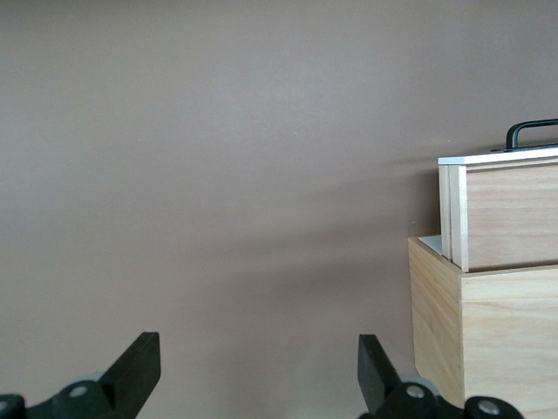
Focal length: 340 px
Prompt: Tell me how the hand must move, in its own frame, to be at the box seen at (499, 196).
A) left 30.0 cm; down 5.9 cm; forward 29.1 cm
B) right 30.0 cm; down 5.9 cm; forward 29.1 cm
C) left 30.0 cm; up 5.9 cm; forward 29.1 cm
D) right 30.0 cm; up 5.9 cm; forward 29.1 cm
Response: D

